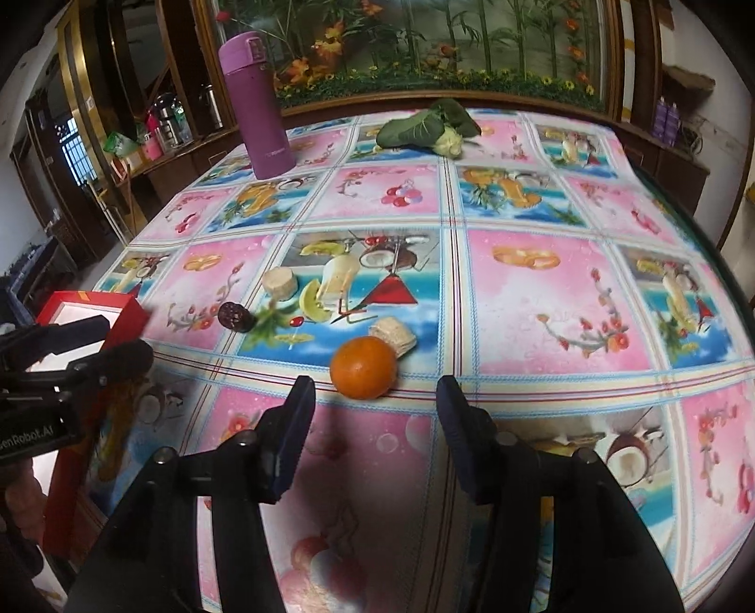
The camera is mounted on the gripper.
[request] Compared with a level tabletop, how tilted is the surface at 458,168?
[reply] Around 0 deg
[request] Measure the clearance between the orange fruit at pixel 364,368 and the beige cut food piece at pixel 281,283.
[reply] Around 7.7 cm
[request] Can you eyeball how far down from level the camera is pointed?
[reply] Around 48 deg
